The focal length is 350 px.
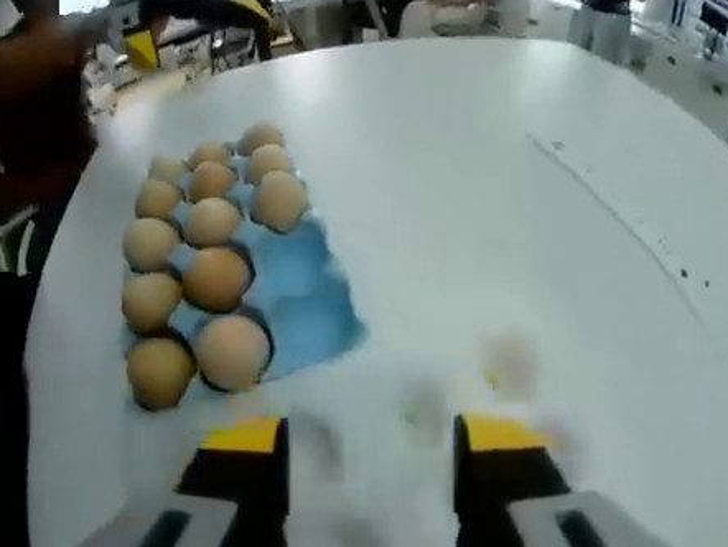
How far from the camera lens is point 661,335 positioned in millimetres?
177

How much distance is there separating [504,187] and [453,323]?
164mm

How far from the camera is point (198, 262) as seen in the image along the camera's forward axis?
178 millimetres

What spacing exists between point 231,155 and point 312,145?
0.09 metres

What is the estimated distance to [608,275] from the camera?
21.2 cm

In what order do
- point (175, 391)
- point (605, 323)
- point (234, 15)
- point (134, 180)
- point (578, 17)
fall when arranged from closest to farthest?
point (175, 391) → point (605, 323) → point (234, 15) → point (134, 180) → point (578, 17)

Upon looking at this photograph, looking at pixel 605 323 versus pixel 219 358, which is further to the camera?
pixel 605 323

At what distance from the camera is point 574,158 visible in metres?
0.31

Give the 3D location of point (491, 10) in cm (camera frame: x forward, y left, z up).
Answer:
(163.8, -81.5, 167.7)

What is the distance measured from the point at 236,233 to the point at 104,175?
0.31 metres

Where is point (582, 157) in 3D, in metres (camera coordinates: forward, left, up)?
(0.311, -0.240, 0.126)

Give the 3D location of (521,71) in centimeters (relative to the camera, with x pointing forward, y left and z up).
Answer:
(49.1, -27.8, 35.4)

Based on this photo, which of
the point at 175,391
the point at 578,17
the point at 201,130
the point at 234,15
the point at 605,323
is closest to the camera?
the point at 175,391

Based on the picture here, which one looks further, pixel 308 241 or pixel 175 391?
pixel 308 241

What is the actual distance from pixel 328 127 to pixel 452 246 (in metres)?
0.21

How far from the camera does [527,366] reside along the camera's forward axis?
15.8 cm

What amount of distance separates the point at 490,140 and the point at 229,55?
83.95 inches

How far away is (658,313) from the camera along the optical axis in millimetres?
187

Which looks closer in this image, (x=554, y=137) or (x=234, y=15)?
(x=234, y=15)

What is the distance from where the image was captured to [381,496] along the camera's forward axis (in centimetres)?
12.2

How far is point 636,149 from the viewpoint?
0.33 m

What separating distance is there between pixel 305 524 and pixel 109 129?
0.66 metres

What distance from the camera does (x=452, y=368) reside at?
157 mm
